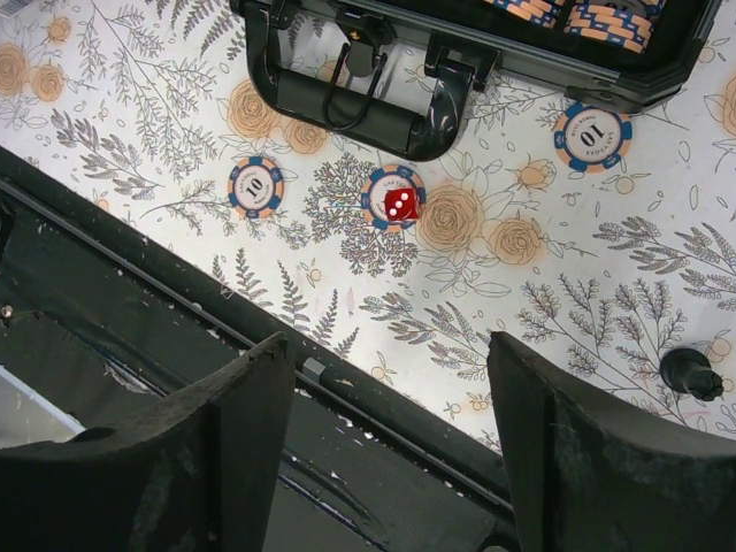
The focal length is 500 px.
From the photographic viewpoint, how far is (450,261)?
294 mm

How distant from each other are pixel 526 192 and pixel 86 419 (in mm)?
352

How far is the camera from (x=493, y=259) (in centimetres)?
28.6

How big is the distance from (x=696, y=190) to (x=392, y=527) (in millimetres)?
264

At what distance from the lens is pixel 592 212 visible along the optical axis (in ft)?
0.880

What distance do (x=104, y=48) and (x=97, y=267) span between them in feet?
0.515

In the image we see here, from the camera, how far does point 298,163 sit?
0.321 meters

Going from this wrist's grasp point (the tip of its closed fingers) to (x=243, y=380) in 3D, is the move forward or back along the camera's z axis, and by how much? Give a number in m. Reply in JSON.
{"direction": "back", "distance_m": 0.045}

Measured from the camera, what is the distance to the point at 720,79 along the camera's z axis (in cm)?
24.6

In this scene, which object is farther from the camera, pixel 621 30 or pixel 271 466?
pixel 621 30

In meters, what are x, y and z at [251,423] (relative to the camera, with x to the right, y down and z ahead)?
(-0.024, 0.031, 0.105)

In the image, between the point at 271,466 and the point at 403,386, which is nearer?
the point at 271,466

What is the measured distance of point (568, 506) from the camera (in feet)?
0.258

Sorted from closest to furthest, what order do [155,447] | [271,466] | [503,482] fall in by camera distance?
[155,447], [271,466], [503,482]

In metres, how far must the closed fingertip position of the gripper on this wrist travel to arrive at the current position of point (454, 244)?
0.155

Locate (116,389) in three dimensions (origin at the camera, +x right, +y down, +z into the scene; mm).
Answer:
(-183, 83, 369)

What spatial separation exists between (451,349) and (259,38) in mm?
213

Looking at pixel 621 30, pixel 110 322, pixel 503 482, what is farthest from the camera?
pixel 110 322

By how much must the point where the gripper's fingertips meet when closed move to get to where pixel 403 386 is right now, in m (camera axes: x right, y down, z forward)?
(0.015, 0.049, 0.157)

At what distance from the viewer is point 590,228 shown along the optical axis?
26.9 cm

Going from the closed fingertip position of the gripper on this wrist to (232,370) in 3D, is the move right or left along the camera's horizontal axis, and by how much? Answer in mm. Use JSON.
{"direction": "left", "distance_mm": 37}

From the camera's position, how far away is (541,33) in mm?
232

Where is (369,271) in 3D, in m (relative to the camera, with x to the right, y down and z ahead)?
(0.001, -0.002, 0.310)

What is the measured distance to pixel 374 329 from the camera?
0.310 metres

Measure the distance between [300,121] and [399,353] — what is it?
15.9cm

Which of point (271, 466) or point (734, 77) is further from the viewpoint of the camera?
point (734, 77)

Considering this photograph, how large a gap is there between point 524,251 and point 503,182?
0.136ft
